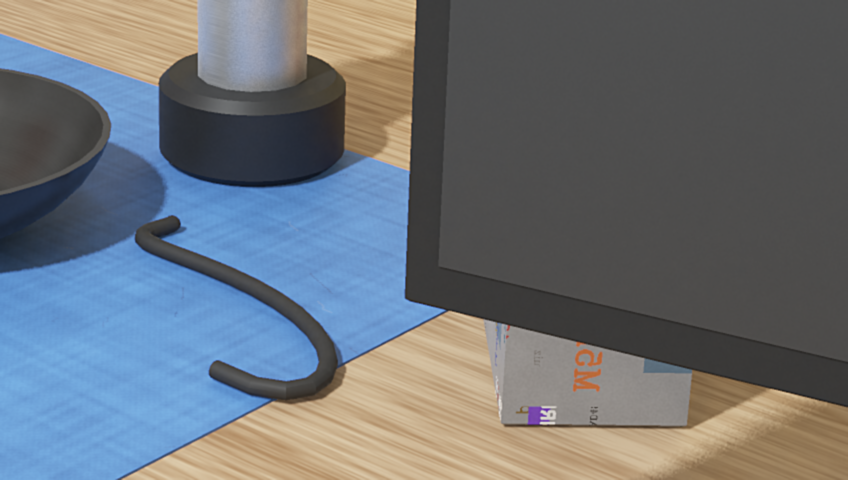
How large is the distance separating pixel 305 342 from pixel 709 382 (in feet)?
0.435

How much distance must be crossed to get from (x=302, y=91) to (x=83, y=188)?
9.2 centimetres

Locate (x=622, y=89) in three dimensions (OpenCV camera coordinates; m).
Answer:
(0.044, -0.034, 0.474)

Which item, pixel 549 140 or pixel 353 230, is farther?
pixel 353 230

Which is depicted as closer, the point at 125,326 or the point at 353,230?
the point at 125,326

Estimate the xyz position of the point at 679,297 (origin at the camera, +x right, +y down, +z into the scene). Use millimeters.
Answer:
(59, 13, 486)

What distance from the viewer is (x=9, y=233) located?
2.428 ft

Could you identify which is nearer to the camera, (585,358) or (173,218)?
(585,358)

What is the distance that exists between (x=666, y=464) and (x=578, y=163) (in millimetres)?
175

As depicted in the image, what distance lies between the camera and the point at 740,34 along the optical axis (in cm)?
45.7

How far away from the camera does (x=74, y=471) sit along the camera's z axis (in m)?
0.614

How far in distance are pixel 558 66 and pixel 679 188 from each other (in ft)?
0.127

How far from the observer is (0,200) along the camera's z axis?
2.333 feet

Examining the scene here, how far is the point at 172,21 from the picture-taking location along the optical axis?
3.295 feet

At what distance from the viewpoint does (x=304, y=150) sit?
0.815 m

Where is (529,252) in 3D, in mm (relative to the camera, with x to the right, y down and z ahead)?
(25, 3, 500)

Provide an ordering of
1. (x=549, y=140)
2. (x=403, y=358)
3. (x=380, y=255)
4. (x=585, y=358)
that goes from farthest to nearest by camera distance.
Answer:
(x=380, y=255), (x=403, y=358), (x=585, y=358), (x=549, y=140)

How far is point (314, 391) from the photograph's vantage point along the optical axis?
0.659 meters

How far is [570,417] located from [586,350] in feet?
0.076

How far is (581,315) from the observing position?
1.640 ft

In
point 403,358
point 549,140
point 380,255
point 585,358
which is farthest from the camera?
point 380,255

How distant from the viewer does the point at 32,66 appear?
3.067ft

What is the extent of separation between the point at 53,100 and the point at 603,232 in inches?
14.72
